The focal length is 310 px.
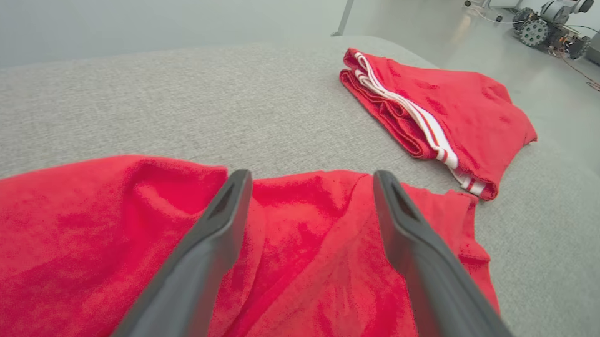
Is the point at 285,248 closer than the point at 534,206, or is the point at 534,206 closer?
the point at 285,248

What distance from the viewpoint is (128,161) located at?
98mm

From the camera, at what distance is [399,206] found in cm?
8.9

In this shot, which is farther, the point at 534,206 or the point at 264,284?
the point at 534,206

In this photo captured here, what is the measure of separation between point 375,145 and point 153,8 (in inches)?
19.53

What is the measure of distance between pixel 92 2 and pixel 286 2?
375 mm

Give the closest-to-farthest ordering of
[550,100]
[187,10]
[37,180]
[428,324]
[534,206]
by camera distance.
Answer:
[428,324] < [37,180] < [534,206] < [187,10] < [550,100]

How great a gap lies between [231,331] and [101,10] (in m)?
0.581

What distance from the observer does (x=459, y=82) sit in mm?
357

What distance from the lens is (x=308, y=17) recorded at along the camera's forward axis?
732mm

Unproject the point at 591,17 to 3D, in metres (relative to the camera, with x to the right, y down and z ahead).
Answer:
(2.231, -1.153, 2.180)

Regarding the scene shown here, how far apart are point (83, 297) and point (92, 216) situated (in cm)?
2.4

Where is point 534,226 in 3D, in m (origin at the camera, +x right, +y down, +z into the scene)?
(0.205, 0.050, 0.260)

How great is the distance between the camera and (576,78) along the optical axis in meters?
1.910

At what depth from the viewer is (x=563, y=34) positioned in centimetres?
200.8

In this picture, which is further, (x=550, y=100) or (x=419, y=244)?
(x=550, y=100)

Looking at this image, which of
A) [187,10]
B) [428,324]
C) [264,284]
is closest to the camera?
[428,324]

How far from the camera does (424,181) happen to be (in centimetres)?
24.7

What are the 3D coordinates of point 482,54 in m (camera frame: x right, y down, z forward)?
(1.104, -0.691, 1.798)

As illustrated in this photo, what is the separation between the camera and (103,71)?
256 mm

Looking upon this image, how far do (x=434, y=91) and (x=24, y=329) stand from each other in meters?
0.348

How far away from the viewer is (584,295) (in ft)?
0.775

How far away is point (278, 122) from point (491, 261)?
0.190 meters
